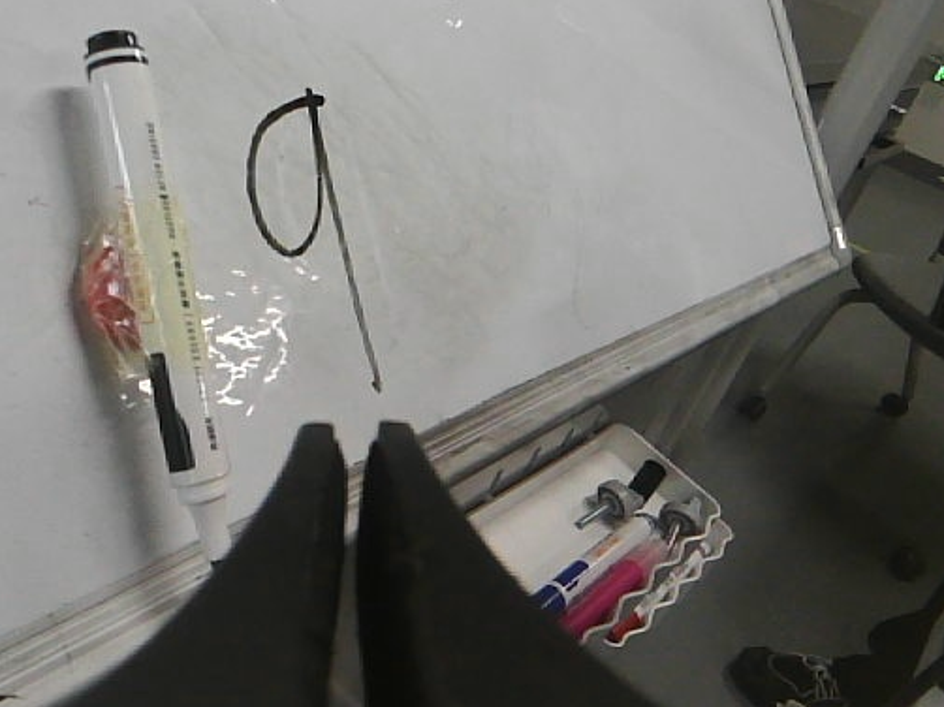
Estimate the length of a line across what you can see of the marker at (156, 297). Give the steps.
Real span ≈ 1.6 cm
Endpoints: (130, 302), (195, 290)
Span in pixels = √((195 − 130)² + (302 − 290)²) = 66 px
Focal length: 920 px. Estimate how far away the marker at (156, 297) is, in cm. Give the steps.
Distance from the camera = focal length × real span / span in pixels = 920 × 1.6 / 66 = 22.3 cm
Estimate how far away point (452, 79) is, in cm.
37.3
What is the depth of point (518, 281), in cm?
38.1
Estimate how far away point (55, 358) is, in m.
0.231
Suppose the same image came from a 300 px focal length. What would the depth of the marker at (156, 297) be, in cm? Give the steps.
Distance from the camera = focal length × real span / span in pixels = 300 × 1.6 / 66 = 7.3 cm
